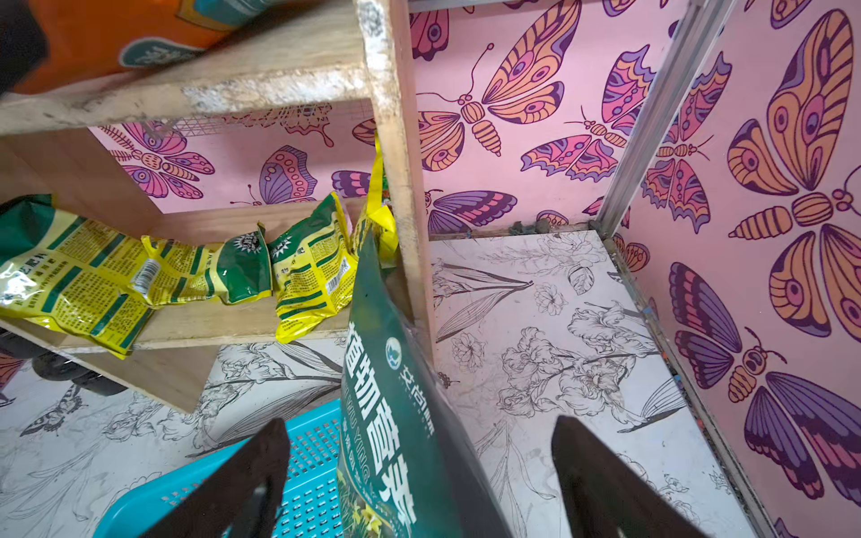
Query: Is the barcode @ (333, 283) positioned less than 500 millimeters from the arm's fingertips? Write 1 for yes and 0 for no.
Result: 1
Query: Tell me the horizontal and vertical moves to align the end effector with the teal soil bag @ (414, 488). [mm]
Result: left: 6, then down: 81
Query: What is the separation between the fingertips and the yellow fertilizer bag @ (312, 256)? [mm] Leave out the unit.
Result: 259
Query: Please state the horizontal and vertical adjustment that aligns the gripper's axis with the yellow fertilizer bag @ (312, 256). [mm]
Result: left: 119, then down: 48
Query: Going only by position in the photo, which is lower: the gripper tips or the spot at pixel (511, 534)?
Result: the spot at pixel (511, 534)
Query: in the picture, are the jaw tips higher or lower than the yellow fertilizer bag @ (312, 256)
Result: lower
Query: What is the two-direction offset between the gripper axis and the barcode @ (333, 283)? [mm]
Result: left: 90, then down: 59
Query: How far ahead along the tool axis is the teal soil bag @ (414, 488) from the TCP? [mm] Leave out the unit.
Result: 30
